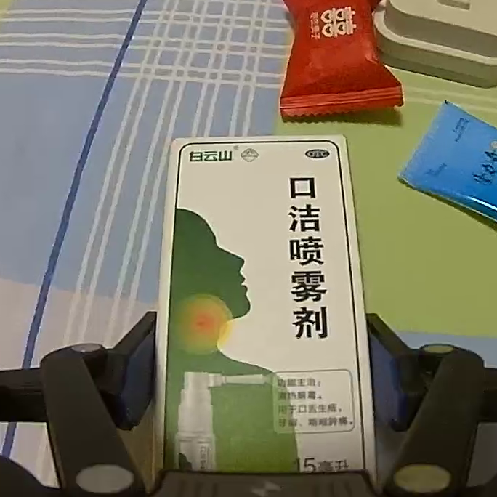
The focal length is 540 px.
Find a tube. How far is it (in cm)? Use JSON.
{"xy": [467, 161], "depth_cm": 20.3}
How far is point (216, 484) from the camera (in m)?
0.060
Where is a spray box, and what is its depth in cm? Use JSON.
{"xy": [261, 384], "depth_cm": 13.0}
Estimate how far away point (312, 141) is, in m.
0.170
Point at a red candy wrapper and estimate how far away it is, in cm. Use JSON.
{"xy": [334, 73], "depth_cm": 20.7}
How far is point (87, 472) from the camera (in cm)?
6.1
